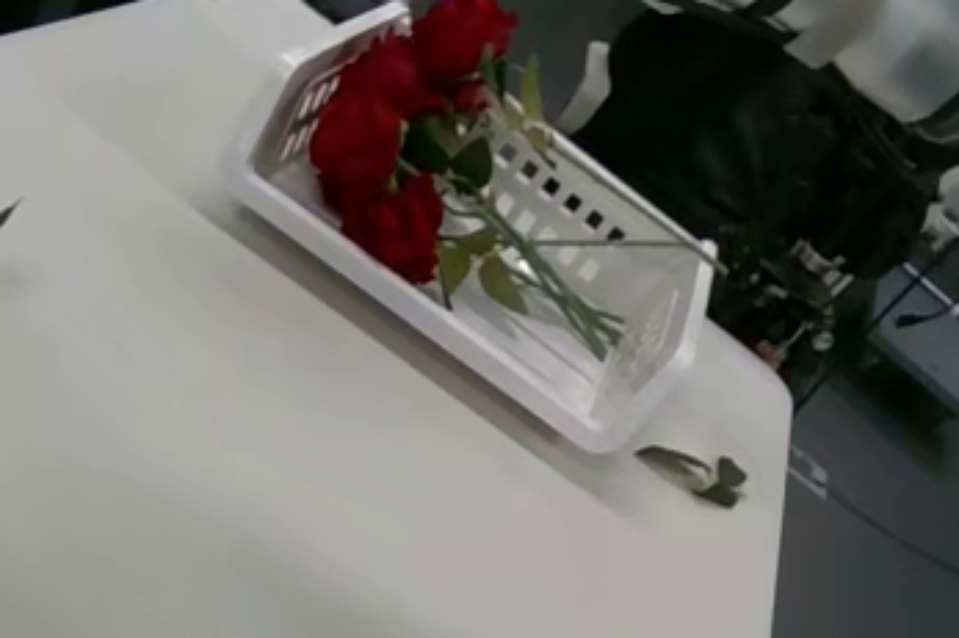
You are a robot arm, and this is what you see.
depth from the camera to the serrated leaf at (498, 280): 35 in
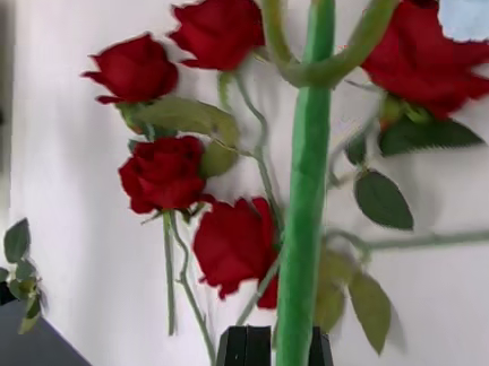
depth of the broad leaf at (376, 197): 12 in
